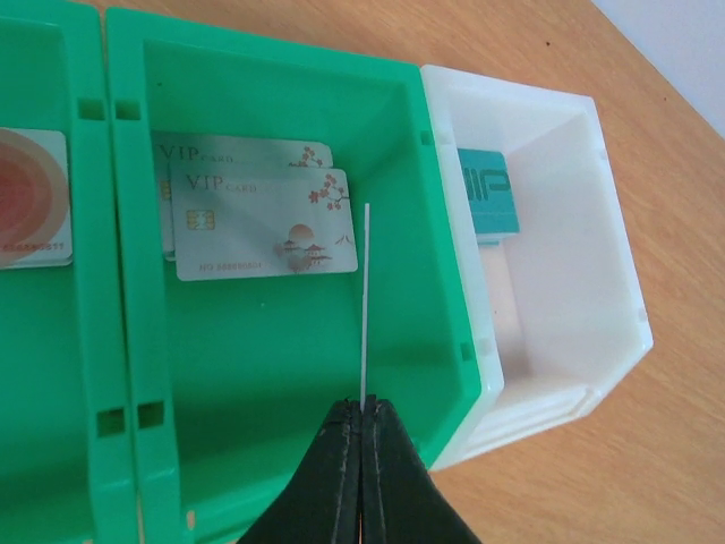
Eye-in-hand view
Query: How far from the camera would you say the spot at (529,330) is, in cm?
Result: 29 cm
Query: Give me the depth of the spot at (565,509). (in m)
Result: 0.28 m
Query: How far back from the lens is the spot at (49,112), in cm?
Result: 17 cm
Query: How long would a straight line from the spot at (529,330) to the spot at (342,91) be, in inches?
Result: 8 in
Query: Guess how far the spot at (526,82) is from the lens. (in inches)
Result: 14 in
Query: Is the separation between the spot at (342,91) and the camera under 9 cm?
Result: no
